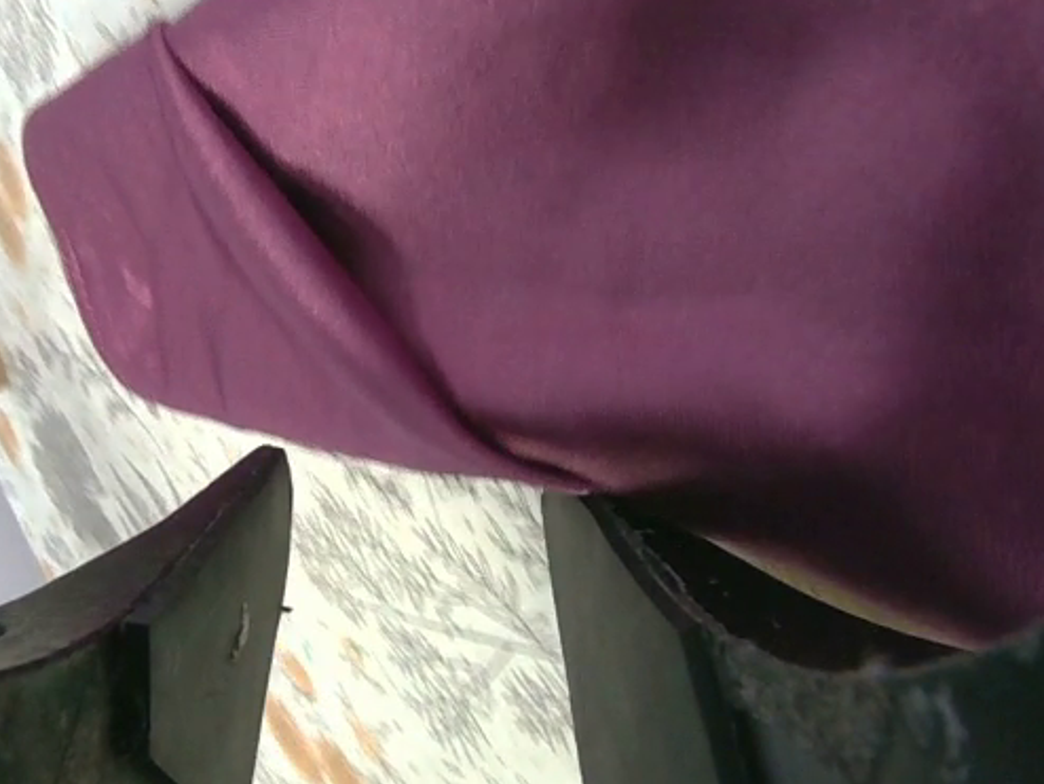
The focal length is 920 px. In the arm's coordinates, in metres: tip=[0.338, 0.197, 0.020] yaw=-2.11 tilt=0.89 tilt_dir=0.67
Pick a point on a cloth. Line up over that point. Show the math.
Cloth: at (721, 170)
Going straight down, the gripper lands at: (427, 461)
Error right in the image ≈ 0.038 m
Error up in the image ≈ 0.060 m
Image right, in the arm's axes = (cos(yaw), sin(yaw)) = (cos(-2.11), sin(-2.11)) = (-0.513, -0.858)
Image up, in the arm's axes = (-sin(yaw), cos(yaw)) = (0.858, -0.513)
Move = error right * image right + error up * image up = 0.038 * (-0.513, -0.858) + 0.060 * (0.858, -0.513) = (0.032, -0.063) m
New position = tip + move = (0.338, 0.197) + (0.032, -0.063) = (0.370, 0.134) m
Distance to move = sqrt(0.032^2 + (-0.063)^2) = 0.071 m
Lined up before the move (within 0.02 m)? 0.071 >= 0.02, so no
